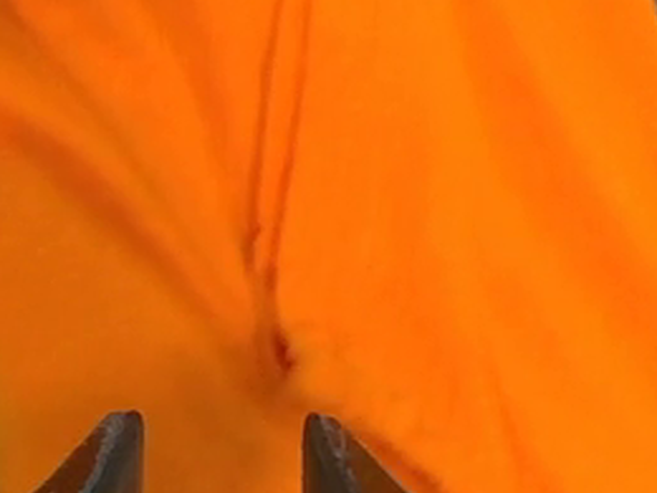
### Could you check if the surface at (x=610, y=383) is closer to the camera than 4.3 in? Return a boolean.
false

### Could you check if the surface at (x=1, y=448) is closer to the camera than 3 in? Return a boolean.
false

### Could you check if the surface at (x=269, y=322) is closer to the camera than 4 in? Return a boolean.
false

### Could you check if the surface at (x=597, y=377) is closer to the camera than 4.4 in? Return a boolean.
false

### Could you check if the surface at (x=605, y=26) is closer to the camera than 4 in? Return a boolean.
false

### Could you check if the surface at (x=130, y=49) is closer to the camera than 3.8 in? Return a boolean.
false

